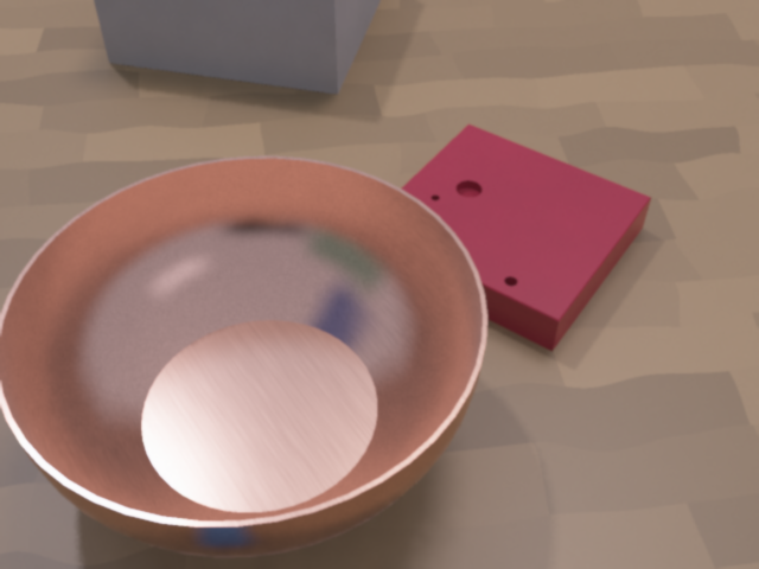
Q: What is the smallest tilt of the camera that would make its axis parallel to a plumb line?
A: roughly 44 deg
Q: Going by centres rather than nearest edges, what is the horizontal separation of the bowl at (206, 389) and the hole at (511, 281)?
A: roughly 0.113m
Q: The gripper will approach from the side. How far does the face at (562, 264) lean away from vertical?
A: roughly 90 deg
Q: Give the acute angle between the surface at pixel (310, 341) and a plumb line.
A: roughly 90 deg
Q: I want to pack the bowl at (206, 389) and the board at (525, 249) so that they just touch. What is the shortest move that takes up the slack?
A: roughly 0.026m
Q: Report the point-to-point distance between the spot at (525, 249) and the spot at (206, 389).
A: roughly 0.144m
